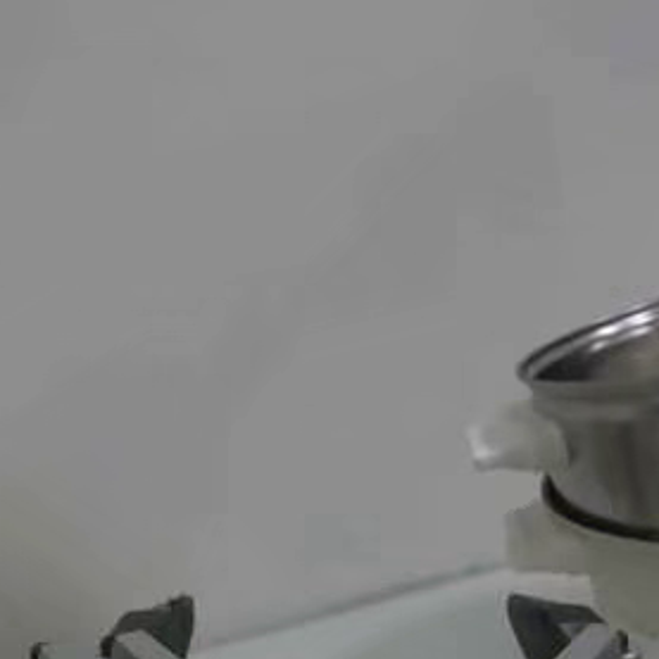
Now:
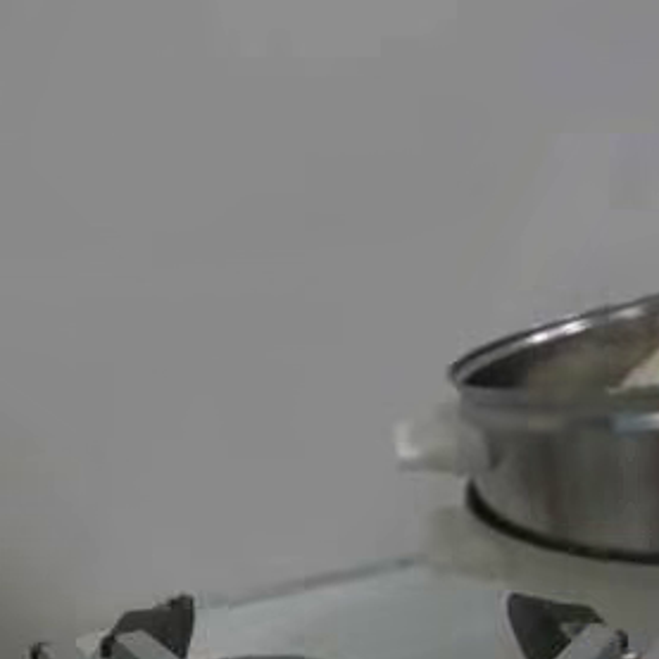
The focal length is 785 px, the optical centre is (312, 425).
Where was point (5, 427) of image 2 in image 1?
[75, 455]
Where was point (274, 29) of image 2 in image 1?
[312, 47]
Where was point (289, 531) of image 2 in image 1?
[357, 542]
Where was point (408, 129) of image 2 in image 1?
[451, 133]
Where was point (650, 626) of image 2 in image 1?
out of view
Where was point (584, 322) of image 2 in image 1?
[651, 312]
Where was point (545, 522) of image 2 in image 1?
[628, 512]
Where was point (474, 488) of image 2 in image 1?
[551, 484]
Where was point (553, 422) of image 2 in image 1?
[629, 410]
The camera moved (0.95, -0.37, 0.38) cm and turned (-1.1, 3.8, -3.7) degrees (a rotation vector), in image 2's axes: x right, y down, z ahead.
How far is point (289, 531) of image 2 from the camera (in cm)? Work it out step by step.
Match in image 1: (357, 542)
Lens distortion: small
With the camera's turn undone = (357, 542) rotated by (1.1, -3.8, 3.7) degrees = (298, 527)
Parallax in x = 298 − 289 = 9 px, too small to triangulate
Depth by eye ≈ 75.6 cm
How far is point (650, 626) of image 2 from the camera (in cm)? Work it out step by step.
Match in image 1: out of view, so can't triangulate
Depth by eye ≈ 33.3 cm
